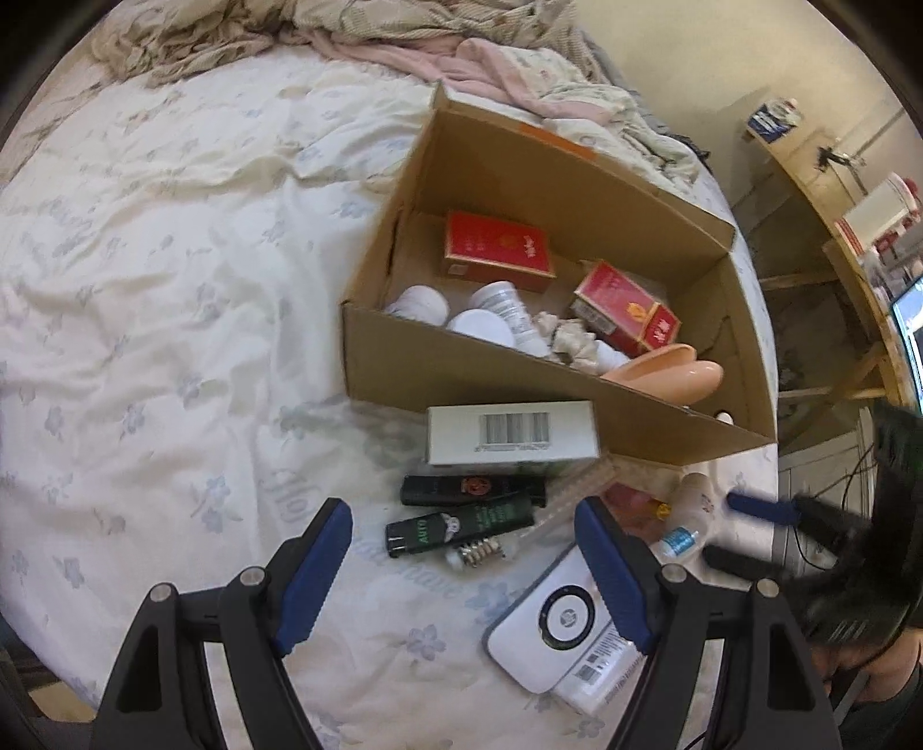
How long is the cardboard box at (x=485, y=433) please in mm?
77
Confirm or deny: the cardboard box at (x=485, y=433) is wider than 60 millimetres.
no
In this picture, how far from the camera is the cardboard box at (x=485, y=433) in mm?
159
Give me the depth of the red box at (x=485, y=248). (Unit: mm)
245
